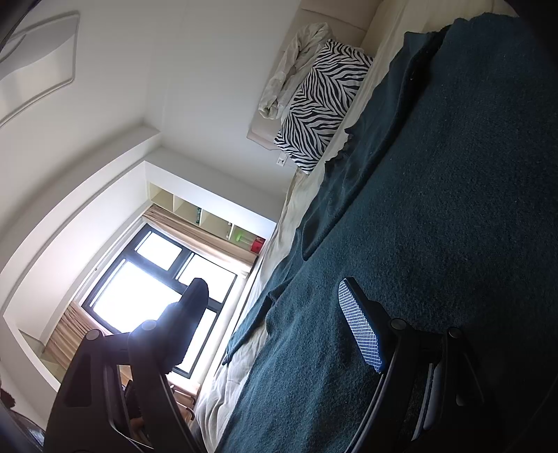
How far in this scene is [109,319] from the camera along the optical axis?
6.585ft

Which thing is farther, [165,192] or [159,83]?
[165,192]

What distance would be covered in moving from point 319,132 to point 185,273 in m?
2.754

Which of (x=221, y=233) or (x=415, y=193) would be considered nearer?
(x=415, y=193)

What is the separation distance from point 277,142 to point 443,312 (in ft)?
3.765

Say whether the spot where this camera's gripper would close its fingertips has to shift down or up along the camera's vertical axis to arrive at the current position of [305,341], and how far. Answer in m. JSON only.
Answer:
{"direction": "down", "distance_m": 0.088}

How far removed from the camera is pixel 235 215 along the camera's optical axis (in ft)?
9.107

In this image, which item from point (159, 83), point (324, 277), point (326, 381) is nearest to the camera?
point (326, 381)

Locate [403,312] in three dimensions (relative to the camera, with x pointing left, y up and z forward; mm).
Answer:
(-75, -51, 99)

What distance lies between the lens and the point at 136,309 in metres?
2.260

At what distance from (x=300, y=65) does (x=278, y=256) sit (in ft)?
3.123

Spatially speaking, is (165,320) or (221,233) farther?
(221,233)

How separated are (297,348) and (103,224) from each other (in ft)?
9.927

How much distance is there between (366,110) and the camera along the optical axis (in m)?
0.348

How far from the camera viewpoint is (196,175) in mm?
2693

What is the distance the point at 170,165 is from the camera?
2.645 meters

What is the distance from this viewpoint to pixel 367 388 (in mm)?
87

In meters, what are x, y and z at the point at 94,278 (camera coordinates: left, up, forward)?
(2.446, -0.773, 2.145)

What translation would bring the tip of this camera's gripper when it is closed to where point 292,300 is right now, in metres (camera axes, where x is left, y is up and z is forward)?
(-0.031, -0.086, 0.194)

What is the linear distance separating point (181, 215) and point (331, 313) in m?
3.337

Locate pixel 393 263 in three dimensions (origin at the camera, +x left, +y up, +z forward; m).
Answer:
(-0.083, -0.028, 0.130)

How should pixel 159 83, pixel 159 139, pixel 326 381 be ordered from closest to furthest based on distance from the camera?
pixel 326 381 < pixel 159 83 < pixel 159 139

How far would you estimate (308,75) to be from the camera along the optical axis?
0.817 metres

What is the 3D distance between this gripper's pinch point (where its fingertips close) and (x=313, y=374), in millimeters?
103

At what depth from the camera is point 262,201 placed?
2.848 metres

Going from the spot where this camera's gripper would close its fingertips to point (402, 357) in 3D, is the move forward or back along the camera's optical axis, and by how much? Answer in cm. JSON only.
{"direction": "back", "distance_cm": 7.8}

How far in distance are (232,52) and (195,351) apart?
3.516m
